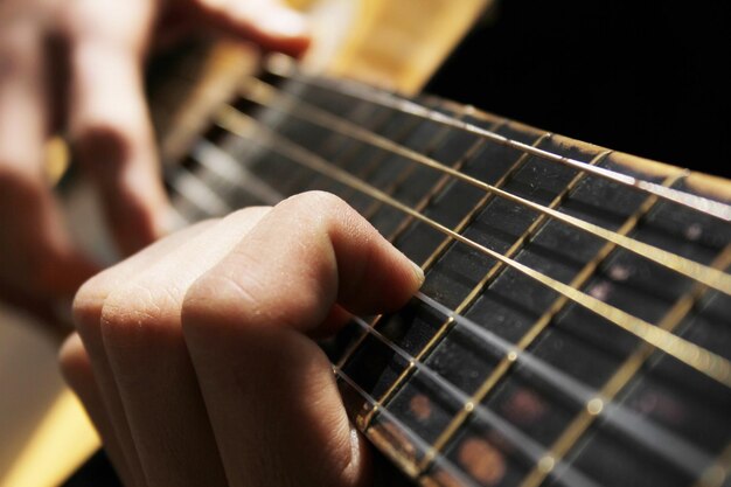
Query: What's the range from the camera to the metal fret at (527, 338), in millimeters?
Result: approx. 145 mm
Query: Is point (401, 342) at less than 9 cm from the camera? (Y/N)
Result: N
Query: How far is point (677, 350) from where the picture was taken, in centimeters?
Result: approx. 13.2 cm
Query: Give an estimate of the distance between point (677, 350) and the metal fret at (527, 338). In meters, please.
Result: approx. 0.021 m
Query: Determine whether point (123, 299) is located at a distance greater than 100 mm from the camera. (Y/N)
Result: Y
